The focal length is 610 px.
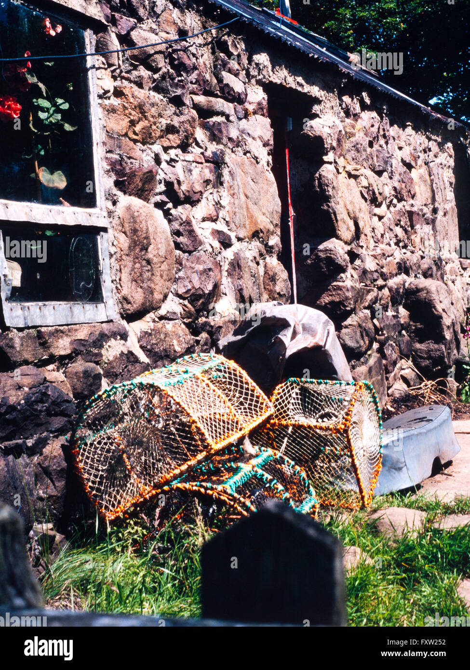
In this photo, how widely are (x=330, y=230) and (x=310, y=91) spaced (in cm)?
113

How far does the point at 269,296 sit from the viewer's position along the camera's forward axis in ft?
14.3

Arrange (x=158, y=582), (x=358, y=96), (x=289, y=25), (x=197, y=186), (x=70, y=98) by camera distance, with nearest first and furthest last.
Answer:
(x=158, y=582), (x=70, y=98), (x=197, y=186), (x=358, y=96), (x=289, y=25)

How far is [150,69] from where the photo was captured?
3375mm

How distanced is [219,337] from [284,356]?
0.55 m

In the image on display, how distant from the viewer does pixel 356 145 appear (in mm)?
5625

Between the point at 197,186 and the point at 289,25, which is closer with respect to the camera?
the point at 197,186

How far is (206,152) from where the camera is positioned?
375 centimetres

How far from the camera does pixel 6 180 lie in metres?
2.81

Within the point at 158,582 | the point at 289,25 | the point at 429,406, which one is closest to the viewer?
the point at 158,582

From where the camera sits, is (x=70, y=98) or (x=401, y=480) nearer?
(x=70, y=98)

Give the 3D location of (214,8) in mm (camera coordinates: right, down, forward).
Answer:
(-128, -2065, 3842)

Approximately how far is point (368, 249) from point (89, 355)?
3474 mm

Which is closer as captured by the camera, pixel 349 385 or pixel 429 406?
pixel 349 385

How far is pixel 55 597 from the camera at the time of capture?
214 centimetres

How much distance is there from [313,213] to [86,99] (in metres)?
2.56

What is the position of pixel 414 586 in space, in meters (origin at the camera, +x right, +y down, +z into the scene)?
(0.70, 0.98, 2.37)

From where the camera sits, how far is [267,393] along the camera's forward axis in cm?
354

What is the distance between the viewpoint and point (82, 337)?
2875 millimetres

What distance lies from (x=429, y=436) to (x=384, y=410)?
143 cm

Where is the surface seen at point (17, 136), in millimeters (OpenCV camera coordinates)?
(-1045, -954, 2918)

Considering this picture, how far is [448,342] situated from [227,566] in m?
5.84

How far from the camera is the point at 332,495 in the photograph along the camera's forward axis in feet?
10.7
